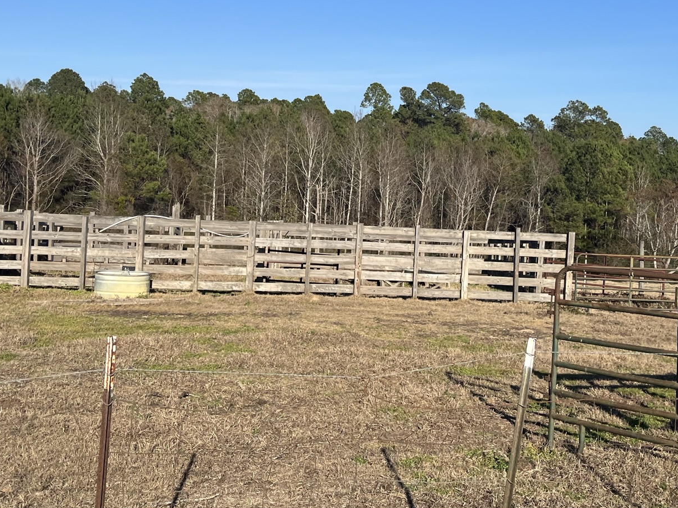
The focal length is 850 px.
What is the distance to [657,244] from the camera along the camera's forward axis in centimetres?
5014

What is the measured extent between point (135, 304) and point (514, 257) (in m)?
9.41

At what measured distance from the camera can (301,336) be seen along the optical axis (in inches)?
553

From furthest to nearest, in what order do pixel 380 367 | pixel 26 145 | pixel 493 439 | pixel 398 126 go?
pixel 398 126 → pixel 26 145 → pixel 380 367 → pixel 493 439

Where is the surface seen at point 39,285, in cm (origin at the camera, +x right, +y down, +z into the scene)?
(-709, 73, 2073)

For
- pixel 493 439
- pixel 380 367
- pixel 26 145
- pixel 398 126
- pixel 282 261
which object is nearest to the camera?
pixel 493 439

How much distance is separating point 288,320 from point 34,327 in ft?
14.6

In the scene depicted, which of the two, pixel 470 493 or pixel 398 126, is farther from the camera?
pixel 398 126

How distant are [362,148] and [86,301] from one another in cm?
3856

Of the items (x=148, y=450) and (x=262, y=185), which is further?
(x=262, y=185)

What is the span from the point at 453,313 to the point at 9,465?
13.1m

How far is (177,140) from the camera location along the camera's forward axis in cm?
5704

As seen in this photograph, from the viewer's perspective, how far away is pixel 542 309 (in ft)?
66.9

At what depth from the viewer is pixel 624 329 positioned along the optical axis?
1756 centimetres

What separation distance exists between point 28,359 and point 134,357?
52.6 inches

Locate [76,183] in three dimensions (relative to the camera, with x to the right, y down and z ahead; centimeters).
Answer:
(-1530, -417, 5055)

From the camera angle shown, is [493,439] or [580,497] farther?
[493,439]

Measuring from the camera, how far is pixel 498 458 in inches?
284

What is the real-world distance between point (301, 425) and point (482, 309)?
1230cm

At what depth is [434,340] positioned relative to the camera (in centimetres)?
1411

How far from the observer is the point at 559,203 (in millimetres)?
50632

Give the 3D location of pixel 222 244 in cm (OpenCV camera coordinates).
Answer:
(-285, -25, 2118)

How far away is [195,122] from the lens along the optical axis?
194 feet
